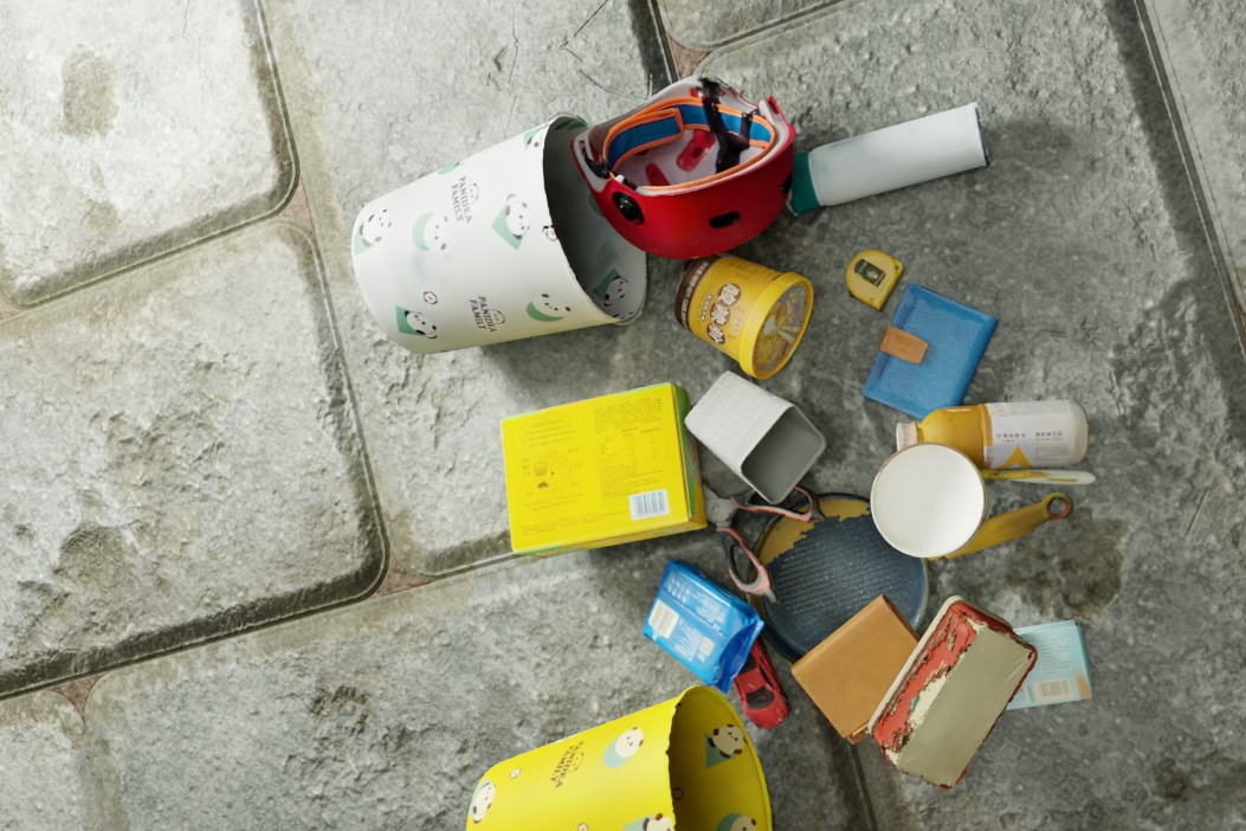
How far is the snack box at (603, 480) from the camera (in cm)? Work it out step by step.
Edges: (505, 485), (698, 455)
Actual size parallel to the image plane ≈ 21.5 cm
Size in pixels = √((698 − 505)² + (485 − 455)²) = 195 px
Focal length ≈ 1090 px
Depth = focal length × actual size / size in pixels = 1090 × 21.5 / 195 = 120.2 cm
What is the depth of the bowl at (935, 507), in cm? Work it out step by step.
Edges: (869, 501), (986, 501)
Actual size parallel to the image plane ≈ 11.6 cm
Size in pixels = 986 − 869 = 117 px
Depth = focal length × actual size / size in pixels = 1090 × 11.6 / 117 = 108.1 cm
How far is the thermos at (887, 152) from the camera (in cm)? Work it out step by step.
Edges: (793, 183), (982, 134)
Actual size parallel to the image plane ≈ 20.9 cm
Size in pixels = √((982 − 793)² + (183 − 134)²) = 195 px
Depth = focal length × actual size / size in pixels = 1090 × 20.9 / 195 = 116.8 cm
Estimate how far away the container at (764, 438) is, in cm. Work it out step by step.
Edges: (706, 390), (805, 474)
Actual size parallel to the image plane ≈ 13.7 cm
Size in pixels = √((805 − 706)² + (474 − 390)²) = 130 px
Depth = focal length × actual size / size in pixels = 1090 × 13.7 / 130 = 114.9 cm
